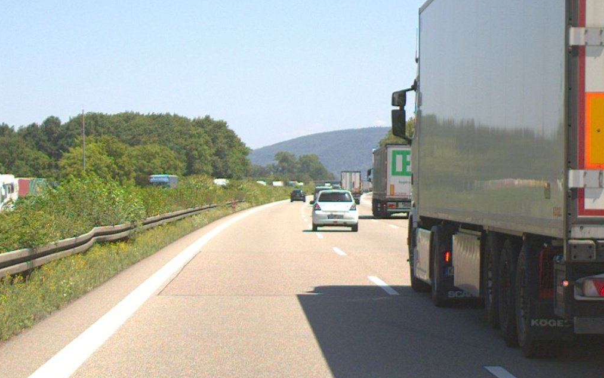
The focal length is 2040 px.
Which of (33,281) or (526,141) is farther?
(33,281)

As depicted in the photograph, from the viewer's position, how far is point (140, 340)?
20.3 meters

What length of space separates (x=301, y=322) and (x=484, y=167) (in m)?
2.71

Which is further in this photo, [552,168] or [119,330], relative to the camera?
[119,330]

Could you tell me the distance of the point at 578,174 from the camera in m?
15.4

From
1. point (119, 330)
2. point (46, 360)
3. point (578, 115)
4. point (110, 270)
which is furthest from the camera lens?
point (110, 270)

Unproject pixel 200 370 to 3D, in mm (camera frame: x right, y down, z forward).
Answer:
(-845, 1504, 17053)

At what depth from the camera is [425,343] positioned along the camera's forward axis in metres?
20.3

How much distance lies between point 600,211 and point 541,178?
3.36 meters

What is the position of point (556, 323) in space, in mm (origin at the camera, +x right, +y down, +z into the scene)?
(2168, 1141, 17453)

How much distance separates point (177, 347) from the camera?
63.7 feet

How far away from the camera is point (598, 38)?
14.6 metres

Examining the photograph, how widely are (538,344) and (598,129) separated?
14.6 ft

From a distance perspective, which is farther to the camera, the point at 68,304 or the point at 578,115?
the point at 68,304

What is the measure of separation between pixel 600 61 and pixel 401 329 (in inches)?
315

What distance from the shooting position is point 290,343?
1994 centimetres

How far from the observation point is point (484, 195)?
22334 mm

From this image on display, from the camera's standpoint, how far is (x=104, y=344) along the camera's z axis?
19879mm

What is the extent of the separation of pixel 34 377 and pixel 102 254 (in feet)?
66.0

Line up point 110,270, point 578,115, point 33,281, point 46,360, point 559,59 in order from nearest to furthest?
point 578,115, point 559,59, point 46,360, point 33,281, point 110,270

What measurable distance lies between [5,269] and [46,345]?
5171 millimetres

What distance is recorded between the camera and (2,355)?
61.0 ft

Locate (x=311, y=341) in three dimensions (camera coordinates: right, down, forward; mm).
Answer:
(99, 1518, 20497)
